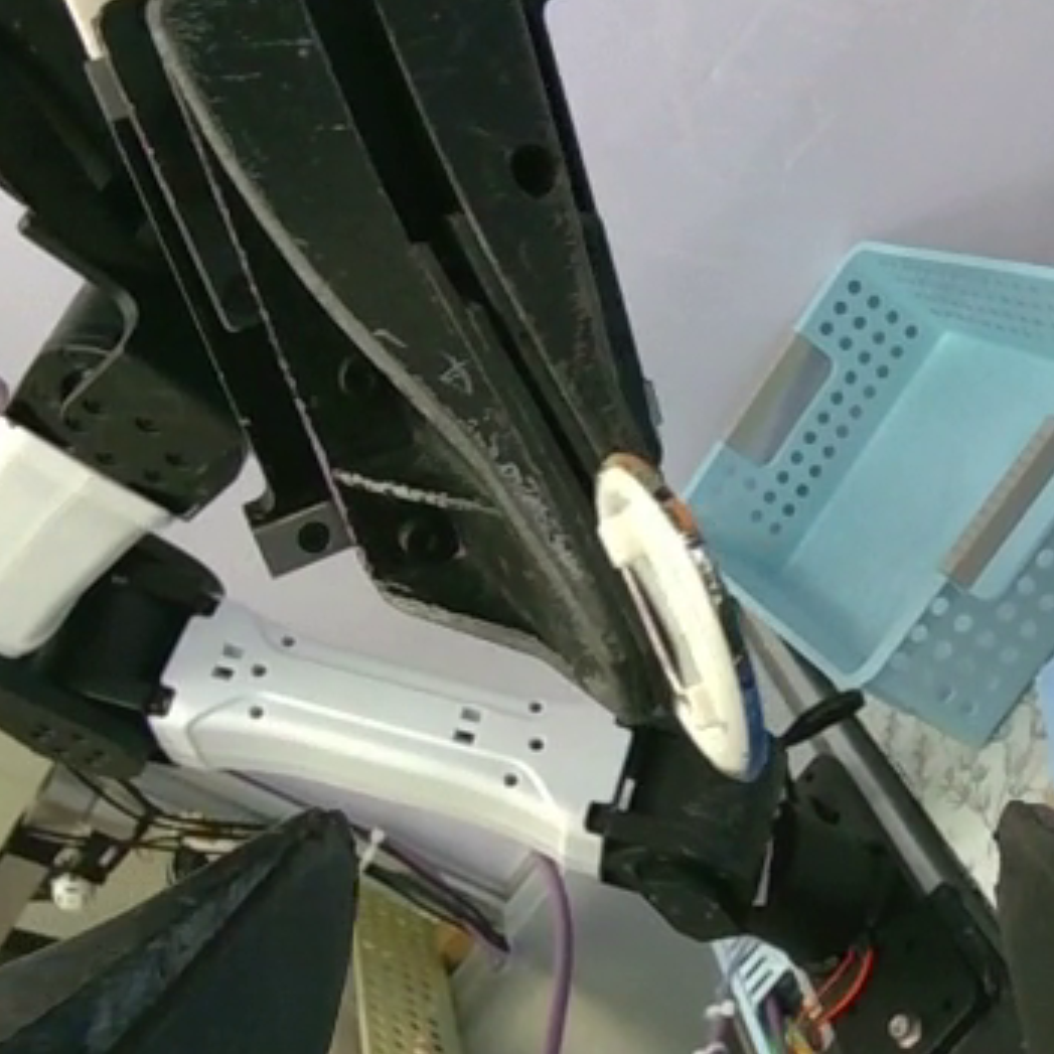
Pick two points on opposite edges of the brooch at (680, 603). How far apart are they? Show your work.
Real size ≈ 4.3 cm
Endpoints: (616, 454), (754, 773)
Apparent size = sqrt((754 - 616)^2 + (773 - 454)^2) = 348 px
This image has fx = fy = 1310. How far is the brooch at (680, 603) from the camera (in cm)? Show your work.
Depth = focal length * real size / apparent size = 1310 * 4.3 / 348 = 16.2 cm
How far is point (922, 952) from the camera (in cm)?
56.0
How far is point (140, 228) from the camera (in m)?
0.299
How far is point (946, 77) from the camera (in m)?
0.753
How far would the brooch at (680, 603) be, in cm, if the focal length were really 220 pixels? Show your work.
Depth = focal length * real size / apparent size = 220 * 4.3 / 348 = 2.7 cm
